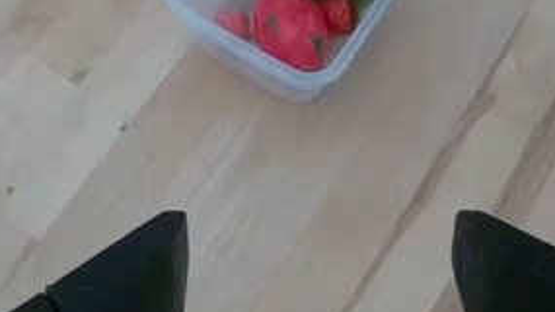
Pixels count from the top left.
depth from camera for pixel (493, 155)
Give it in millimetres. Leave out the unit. 432
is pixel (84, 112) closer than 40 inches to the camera Yes.
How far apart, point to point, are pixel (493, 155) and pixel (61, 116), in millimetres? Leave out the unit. 297
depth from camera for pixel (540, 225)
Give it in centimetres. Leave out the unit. 42.1
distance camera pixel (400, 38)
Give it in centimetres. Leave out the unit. 45.2
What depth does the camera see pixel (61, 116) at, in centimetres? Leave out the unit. 42.9
